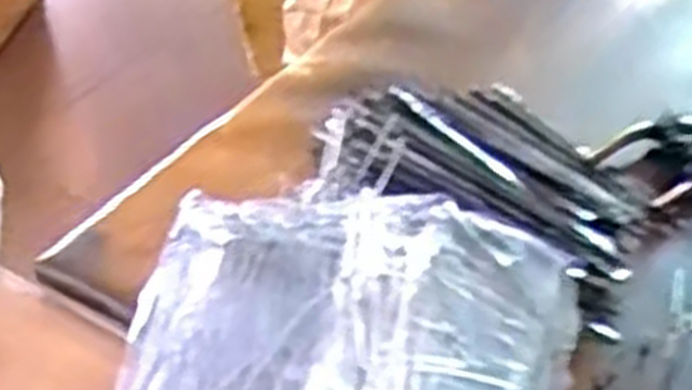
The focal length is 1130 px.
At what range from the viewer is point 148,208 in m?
0.74

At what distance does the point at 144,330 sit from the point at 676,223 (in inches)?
13.65

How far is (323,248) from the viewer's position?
0.62 metres

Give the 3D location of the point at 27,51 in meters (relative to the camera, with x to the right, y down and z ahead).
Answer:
(-0.553, -0.249, 1.954)

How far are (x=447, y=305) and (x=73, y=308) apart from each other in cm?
24.2

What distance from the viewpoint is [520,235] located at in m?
0.65

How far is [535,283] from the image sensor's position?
61.9 centimetres

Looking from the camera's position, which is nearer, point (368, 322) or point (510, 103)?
point (368, 322)

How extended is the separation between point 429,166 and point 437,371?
18.1cm

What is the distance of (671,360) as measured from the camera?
24.41 inches

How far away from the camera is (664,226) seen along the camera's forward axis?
2.380 ft

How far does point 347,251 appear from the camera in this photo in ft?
2.02

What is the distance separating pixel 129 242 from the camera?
714 millimetres

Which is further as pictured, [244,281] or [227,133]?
[227,133]

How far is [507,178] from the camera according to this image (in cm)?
70.8

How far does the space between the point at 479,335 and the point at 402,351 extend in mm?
41

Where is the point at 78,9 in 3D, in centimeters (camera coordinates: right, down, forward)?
(-68.3, -47.2, 287.9)

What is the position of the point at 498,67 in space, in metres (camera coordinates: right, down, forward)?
(0.117, -0.097, 0.879)

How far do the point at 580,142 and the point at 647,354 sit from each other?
200 mm

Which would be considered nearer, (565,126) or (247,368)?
(247,368)
